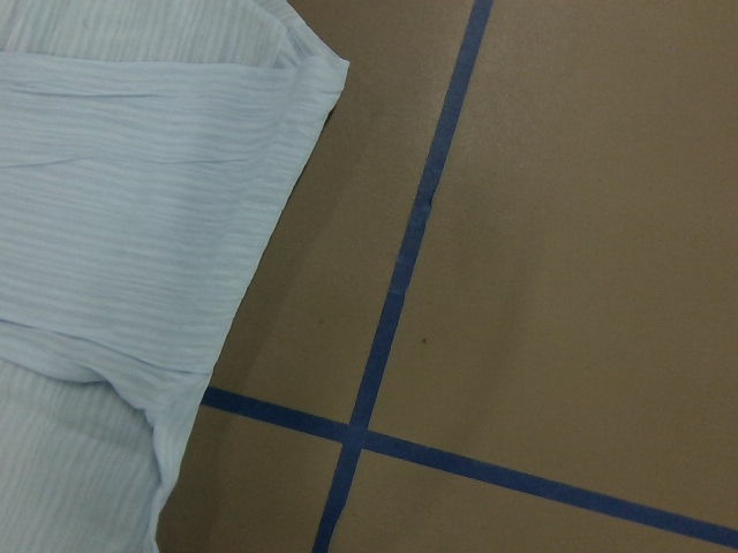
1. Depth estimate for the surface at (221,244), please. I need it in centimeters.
Somewhere near 26.1 cm.
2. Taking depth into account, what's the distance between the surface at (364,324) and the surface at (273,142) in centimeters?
About 10.2 cm, straight-line.
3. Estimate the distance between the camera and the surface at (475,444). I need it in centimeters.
Somewhere near 27.5 cm.
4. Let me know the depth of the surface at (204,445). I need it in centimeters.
26.6 cm.
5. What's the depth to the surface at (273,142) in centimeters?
Close to 26.2 cm.
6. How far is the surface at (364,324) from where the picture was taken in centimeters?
It's 27.5 cm away.
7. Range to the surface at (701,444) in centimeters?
It's about 28.3 cm away.
